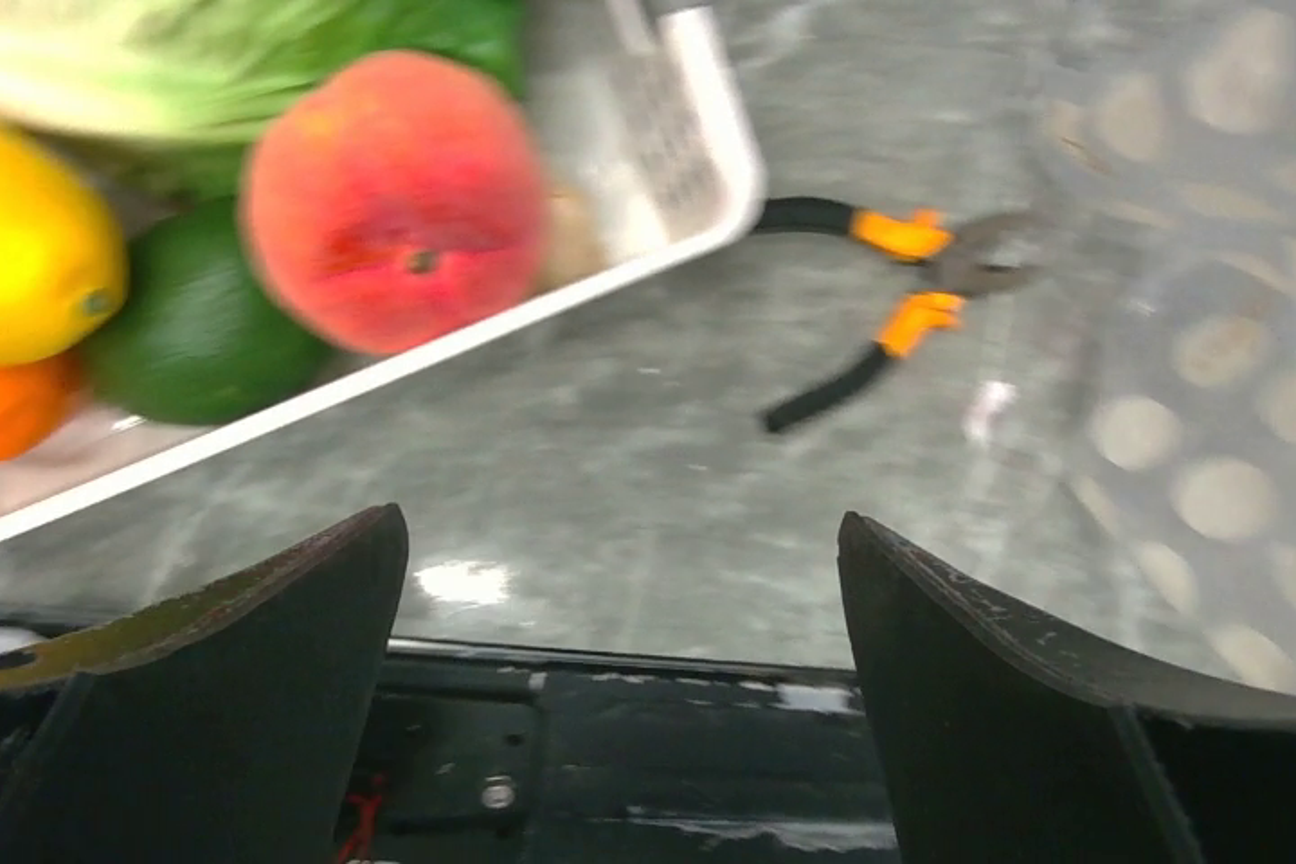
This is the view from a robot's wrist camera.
What's the food near x=393, y=184's width? No need to be exact. -> approximately 76 millimetres
Distance from camera: which is greater, the food near x=393, y=184 or the white slotted basket? -> the white slotted basket
Estimate the distance that separates the white slotted basket near x=636, y=112 and the food near x=393, y=184. No need to be exact. -> approximately 118 millimetres
